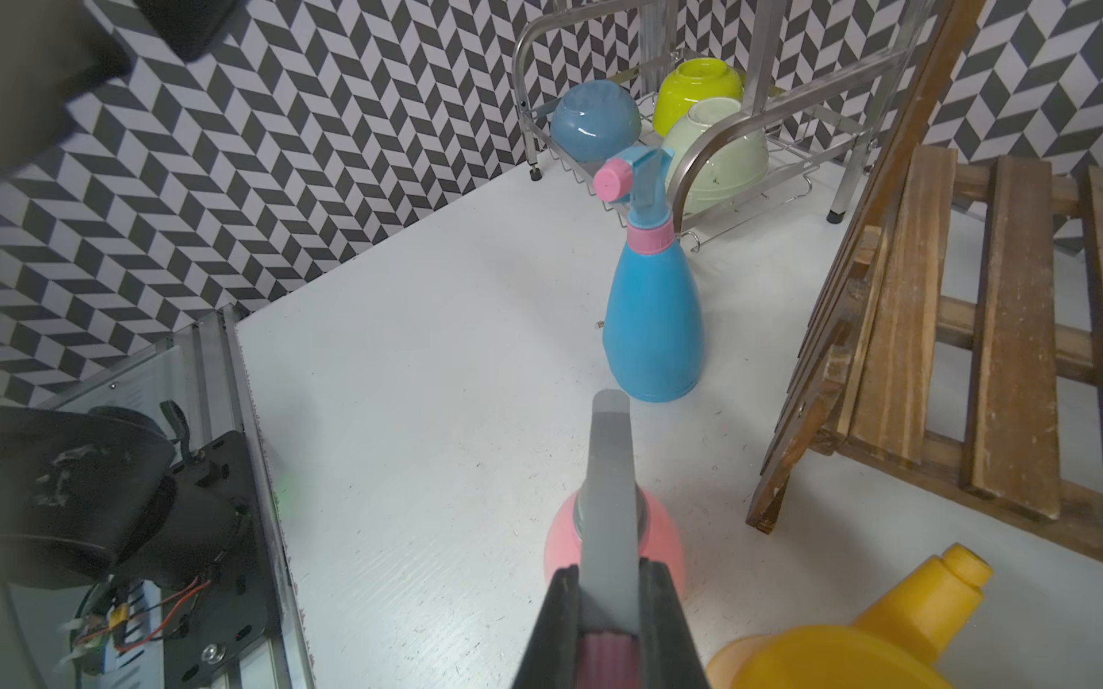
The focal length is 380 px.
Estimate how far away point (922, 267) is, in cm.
19.8
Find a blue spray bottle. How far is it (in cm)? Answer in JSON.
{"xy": [652, 336], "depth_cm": 27.3}
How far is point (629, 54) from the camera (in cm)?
65.2
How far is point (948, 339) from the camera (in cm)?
18.5
